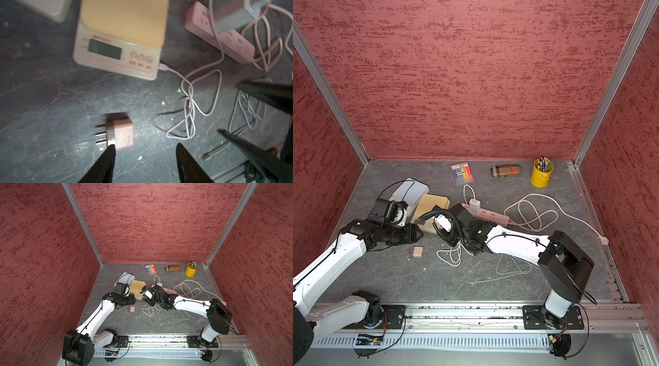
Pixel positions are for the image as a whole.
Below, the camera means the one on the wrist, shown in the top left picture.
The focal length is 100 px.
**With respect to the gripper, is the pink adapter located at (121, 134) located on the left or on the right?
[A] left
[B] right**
A

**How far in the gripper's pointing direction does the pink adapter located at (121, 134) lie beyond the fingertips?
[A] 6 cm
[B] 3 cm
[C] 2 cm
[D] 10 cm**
A

